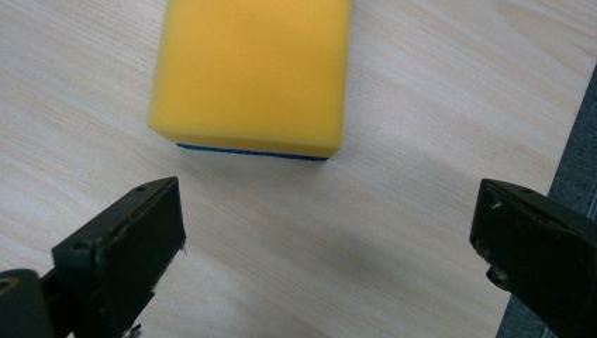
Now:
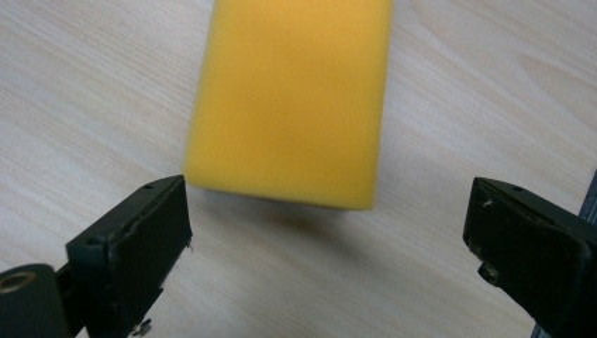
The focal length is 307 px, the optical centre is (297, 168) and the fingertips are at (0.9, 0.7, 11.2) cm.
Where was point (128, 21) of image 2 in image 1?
out of view
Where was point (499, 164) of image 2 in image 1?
[479, 110]
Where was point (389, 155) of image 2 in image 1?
[365, 106]
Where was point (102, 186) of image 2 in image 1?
[80, 150]
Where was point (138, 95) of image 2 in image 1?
[112, 59]
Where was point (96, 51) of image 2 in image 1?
[68, 19]
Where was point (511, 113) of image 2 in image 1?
[489, 58]
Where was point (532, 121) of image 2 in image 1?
[511, 66]
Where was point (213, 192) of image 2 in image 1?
[186, 146]
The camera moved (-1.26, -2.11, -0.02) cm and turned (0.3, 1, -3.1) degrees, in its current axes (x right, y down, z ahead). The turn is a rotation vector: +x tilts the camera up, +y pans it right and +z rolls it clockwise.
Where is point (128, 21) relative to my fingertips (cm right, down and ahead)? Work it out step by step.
Match in image 1: out of view, so can't triangulate
Estimated depth ≈ 14.8 cm
Right of the camera = (x − centre x) × depth ÷ focal length = (128 − 297) × 14.8 ÷ 307 = -8.1 cm
Down from the camera = (y − centre y) × depth ÷ focal length = (21 − 168) × 14.8 ÷ 307 = -7.1 cm
From the fingertips = (right, down, depth) − fingertips = (-8.1, -7.1, 14.8) − (0.9, 0.7, 11.2) = (-9.0, -7.8, 3.6) cm
Is that point where the fingertips would close? no
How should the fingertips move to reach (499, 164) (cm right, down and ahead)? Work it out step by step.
Match in image 1: (479, 110)
Lens distortion: small
With the camera's turn undone = (479, 110) rotated by (-0.3, -1, 3.1) degrees = (474, 122)
Shift in y = 122 − 164 = -42 px
Pixels from centre = 122 − 168 = -46 px
Depth = (focal length × move down − pixels from centre × move ahead) ÷ shift = (307 × (-2.11) − (-46) × (-0.02)) ÷ (-42) = (-647.77 − 0.92) ÷ (-42) = -648.69 ÷ (-42) = 15.4 cm
Right of the camera = (x − centre x) × depth ÷ focal length = (499 − 297) × 15.4 ÷ 307 = 10.1 cm
Down from the camera = (y − centre y) × depth ÷ focal length = (164 − 168) × 15.4 ÷ 307 = -0.2 cm
From the fingertips = (right, down, depth) − fingertips = (10.1, -0.2, 15.4) − (0.9, 0.7, 11.2) = (9.2, -0.9, 4.2) cm
Is that point where the fingertips would close? no
